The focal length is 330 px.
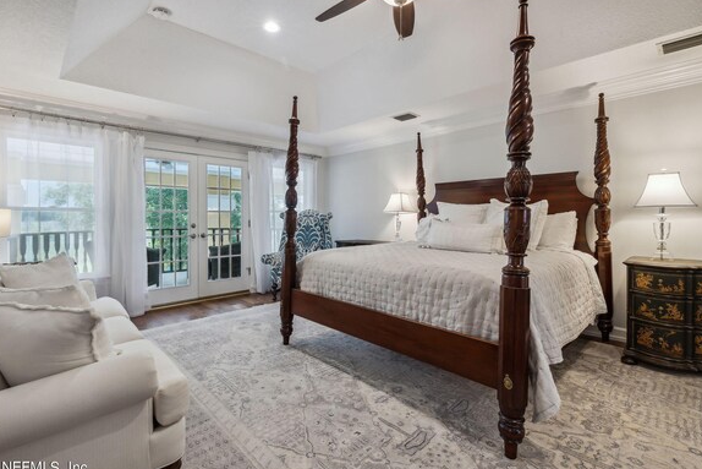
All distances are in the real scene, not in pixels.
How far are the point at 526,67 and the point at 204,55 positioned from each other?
3287mm

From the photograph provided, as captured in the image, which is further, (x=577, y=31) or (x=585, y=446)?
(x=577, y=31)

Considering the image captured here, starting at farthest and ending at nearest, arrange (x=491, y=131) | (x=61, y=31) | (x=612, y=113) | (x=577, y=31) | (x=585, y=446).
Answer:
(x=491, y=131), (x=612, y=113), (x=577, y=31), (x=61, y=31), (x=585, y=446)

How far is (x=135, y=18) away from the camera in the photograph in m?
2.97

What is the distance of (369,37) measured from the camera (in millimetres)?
3526

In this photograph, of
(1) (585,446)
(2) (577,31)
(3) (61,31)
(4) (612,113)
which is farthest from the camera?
(4) (612,113)

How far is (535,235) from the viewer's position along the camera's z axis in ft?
9.84

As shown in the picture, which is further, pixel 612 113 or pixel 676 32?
pixel 612 113

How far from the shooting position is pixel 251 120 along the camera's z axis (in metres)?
4.08

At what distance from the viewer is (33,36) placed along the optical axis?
7.01 feet

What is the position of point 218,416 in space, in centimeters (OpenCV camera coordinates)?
(-77, 105, 189)

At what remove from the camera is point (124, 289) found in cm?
377

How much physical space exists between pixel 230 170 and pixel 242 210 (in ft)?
1.97

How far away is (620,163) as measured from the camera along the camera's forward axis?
3.04 m

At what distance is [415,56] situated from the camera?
11.2 ft

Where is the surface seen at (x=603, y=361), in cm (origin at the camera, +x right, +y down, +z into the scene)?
(199, 100, 264)

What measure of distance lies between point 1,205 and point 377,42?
4.13 m

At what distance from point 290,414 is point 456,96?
10.1ft

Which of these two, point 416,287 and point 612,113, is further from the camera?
point 612,113

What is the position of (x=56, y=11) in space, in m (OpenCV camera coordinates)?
(-1.74, -1.32, 1.88)

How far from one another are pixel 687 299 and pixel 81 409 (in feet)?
11.5

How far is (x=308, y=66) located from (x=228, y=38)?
1.06 meters

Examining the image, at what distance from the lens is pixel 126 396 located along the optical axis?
3.66 feet
